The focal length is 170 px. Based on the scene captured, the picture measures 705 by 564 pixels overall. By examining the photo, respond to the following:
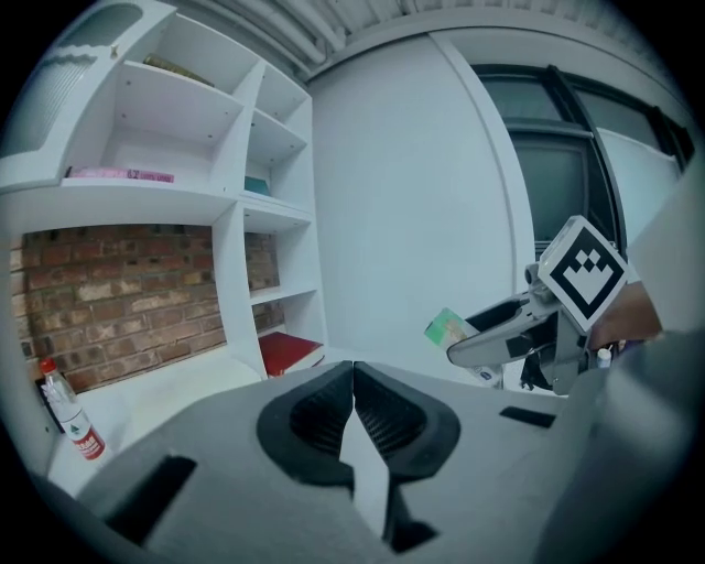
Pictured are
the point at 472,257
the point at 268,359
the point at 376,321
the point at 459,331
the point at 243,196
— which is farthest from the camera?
the point at 376,321

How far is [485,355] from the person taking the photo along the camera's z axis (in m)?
0.13

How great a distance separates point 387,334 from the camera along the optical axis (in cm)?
86.9

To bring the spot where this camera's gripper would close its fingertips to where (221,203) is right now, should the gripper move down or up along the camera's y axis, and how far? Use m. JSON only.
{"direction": "up", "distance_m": 0.250}

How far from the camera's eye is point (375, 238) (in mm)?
841

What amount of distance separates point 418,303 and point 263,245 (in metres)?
0.80

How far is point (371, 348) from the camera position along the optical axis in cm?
92.6

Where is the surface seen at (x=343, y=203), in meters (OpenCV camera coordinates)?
(-0.056, -0.448, 0.906)

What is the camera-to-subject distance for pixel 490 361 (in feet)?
0.40

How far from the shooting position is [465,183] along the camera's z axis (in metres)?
0.61

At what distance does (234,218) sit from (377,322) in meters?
0.79

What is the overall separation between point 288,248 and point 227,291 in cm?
30.6

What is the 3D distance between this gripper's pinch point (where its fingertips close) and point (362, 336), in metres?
0.88

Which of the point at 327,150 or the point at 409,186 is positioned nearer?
the point at 409,186

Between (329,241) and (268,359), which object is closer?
(268,359)

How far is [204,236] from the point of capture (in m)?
0.49

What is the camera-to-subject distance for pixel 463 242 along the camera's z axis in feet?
2.13

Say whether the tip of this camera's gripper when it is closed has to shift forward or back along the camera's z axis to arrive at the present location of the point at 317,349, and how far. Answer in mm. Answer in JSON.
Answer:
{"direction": "forward", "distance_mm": 401}

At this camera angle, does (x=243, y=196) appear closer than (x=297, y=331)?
Yes

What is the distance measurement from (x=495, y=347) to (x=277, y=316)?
33.35 inches

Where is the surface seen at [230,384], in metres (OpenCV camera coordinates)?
(-0.289, 0.248, 0.302)

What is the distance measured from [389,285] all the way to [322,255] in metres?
0.46

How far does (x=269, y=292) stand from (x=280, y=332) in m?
0.30

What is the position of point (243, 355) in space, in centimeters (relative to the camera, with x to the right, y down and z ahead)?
(-32.3, 22.2, 41.8)

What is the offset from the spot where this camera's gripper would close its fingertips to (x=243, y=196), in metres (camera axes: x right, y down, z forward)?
(-0.286, -0.268, 0.243)

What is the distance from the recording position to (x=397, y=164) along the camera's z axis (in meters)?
0.74

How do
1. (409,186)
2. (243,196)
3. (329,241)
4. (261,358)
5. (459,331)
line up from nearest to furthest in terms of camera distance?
(459,331) < (243,196) < (261,358) < (409,186) < (329,241)
